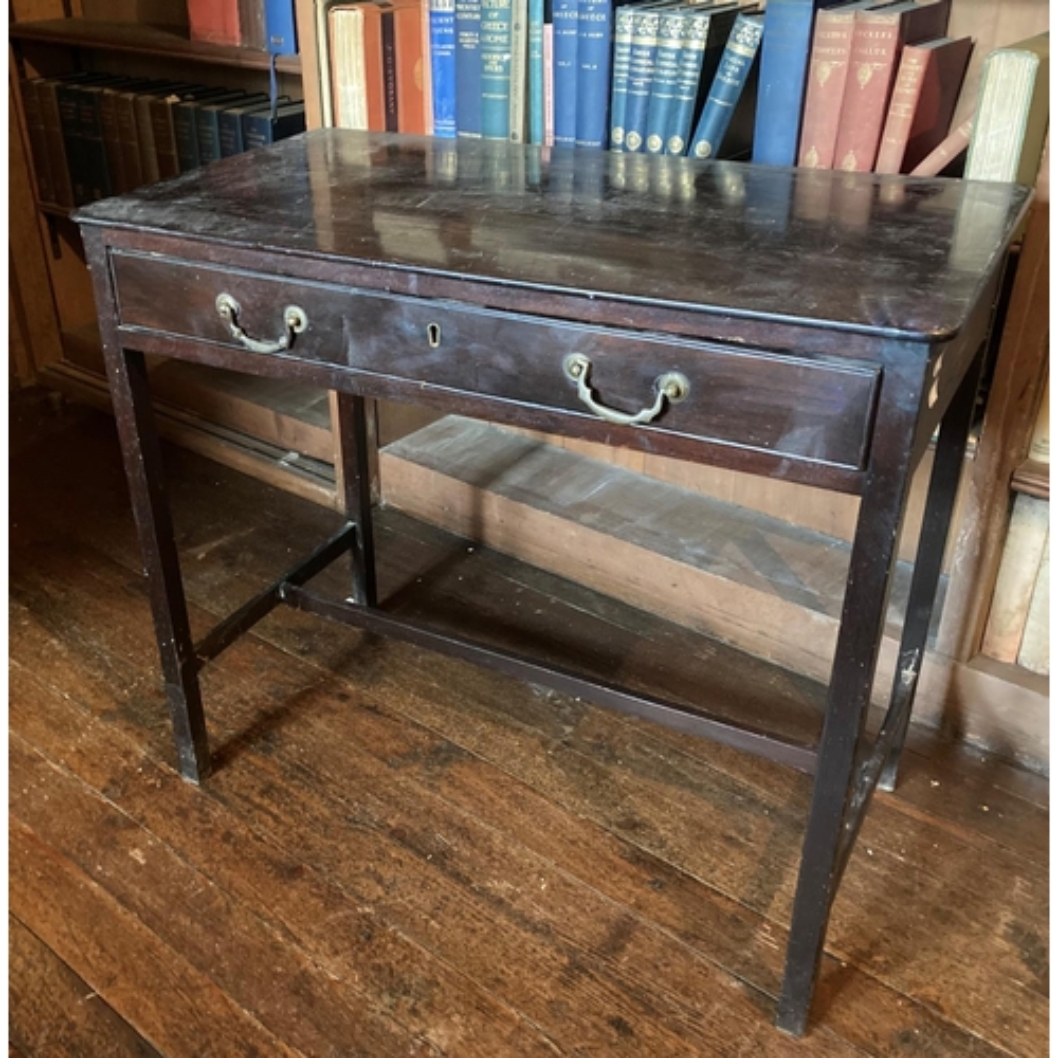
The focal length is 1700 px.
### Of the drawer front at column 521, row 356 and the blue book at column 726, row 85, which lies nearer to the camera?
the drawer front

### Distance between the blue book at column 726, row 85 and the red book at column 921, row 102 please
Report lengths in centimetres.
roughly 22.7 centimetres

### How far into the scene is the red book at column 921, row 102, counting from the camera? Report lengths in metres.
roughly 1.884 metres

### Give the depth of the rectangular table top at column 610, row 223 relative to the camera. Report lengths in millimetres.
roughly 1698 millimetres

